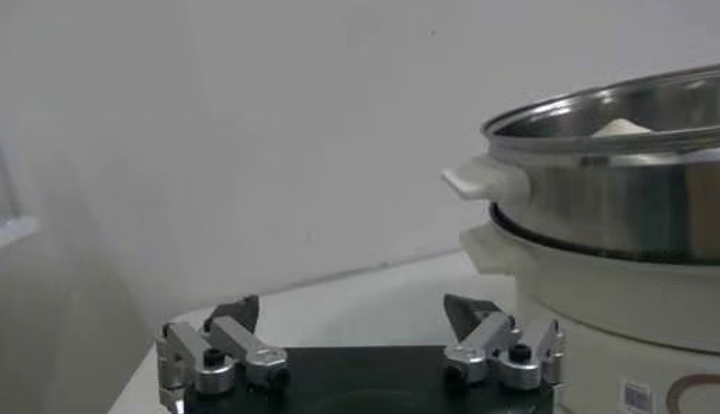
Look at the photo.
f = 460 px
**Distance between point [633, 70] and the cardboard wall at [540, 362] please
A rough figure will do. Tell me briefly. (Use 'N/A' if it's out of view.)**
N/A

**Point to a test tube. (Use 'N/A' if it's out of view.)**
N/A

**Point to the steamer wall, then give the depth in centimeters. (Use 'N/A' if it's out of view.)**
[661, 171], 24 cm

